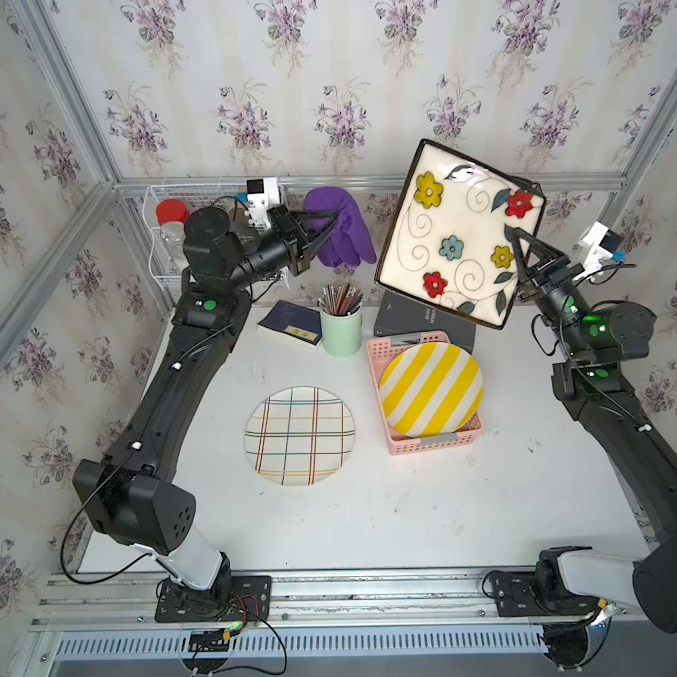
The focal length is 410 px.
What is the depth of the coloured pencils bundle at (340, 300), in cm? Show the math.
Edges: (316, 300), (363, 300)
Physical size ≈ 11.9 cm
Apparent size = 363 - 316 = 47 px
Distance from the camera = focal length * physical size / apparent size = 410 * 11.9 / 47 = 103.8 cm
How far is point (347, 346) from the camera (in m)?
1.092
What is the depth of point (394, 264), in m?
0.567
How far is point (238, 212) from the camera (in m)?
0.612
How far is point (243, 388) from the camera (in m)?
1.075
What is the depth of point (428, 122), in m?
0.897
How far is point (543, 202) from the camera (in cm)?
59.9
